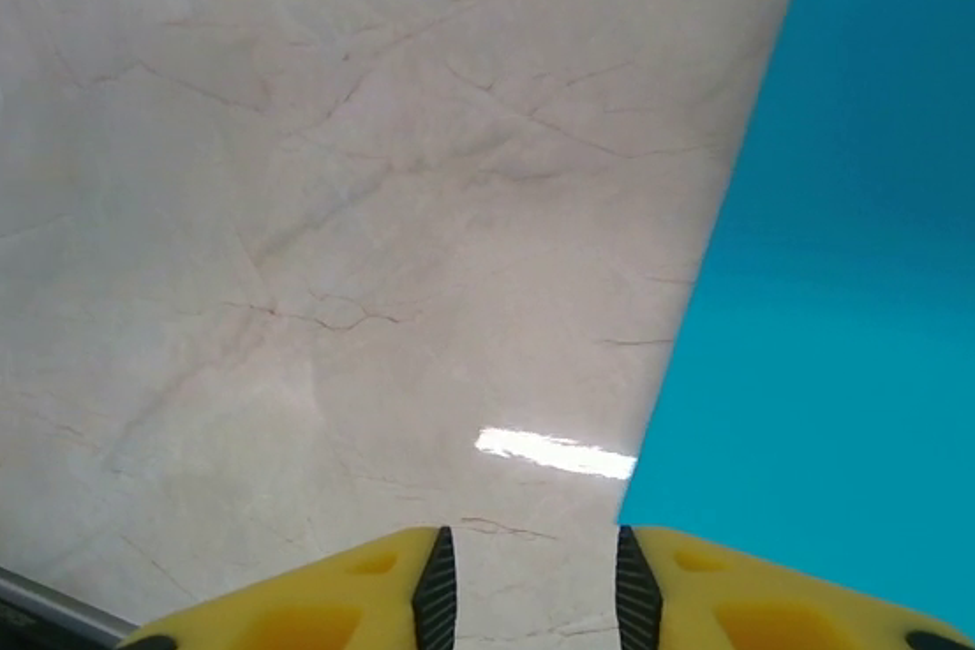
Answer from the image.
Input: How much space is there between your fingertips and the paper at (903, 263)? Report lengths in m. Round it. Return JSON.
Output: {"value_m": 0.11}
